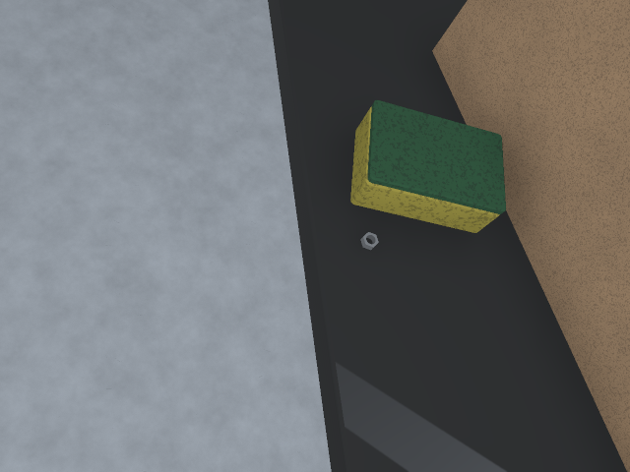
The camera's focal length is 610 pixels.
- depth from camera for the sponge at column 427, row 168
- 39.2 cm.
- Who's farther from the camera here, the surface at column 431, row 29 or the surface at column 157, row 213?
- The surface at column 157, row 213.
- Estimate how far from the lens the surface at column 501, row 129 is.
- 43.6 cm.
